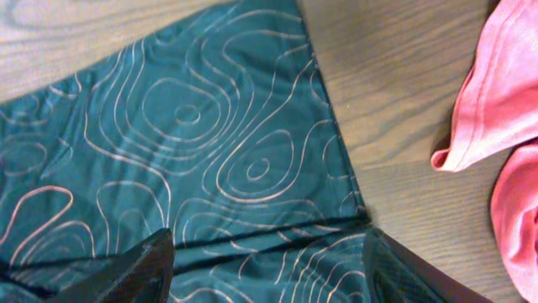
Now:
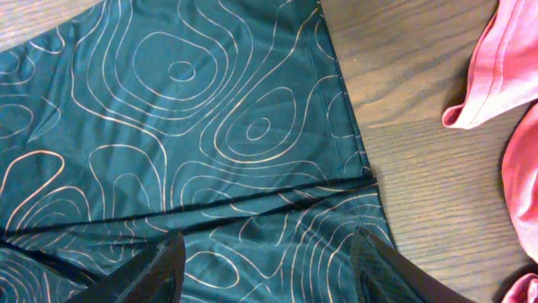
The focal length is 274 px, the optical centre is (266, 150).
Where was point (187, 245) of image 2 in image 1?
[188, 282]
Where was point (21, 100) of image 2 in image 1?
[37, 139]
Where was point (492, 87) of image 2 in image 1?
[474, 133]
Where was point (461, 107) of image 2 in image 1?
[447, 151]
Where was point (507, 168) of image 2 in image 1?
[495, 210]
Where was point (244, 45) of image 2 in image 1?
[245, 92]
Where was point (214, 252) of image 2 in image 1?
[214, 289]
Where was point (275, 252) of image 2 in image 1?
[274, 290]
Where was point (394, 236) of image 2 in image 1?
hidden
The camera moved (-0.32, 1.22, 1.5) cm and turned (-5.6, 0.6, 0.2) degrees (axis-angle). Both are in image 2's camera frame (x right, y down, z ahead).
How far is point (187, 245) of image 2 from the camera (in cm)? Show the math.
Same point in image 1: (188, 282)
Lens distortion: small
Without the rotation = (188, 282) rotated by (5.6, -0.6, -0.2) degrees = (189, 251)
Shift in y = 251 - 245 = 6 px, too small to triangulate
Depth ~ 28.0 cm
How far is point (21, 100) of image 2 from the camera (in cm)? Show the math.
Same point in image 1: (37, 139)
Lens distortion: small
Without the rotation = (37, 139) rotated by (5.6, -0.6, -0.2) degrees = (30, 113)
Shift in y = 113 - 100 = 13 px
Pixels from centre = 113 - 150 = -37 px
Depth = (focal length * move down - pixels from centre * move ahead) / shift = (274 * 1.22 - (-37) * 1.5) / 13 = (334.28 - (-55.5)) / 13 = 389.78 / 13 = 30.0 cm
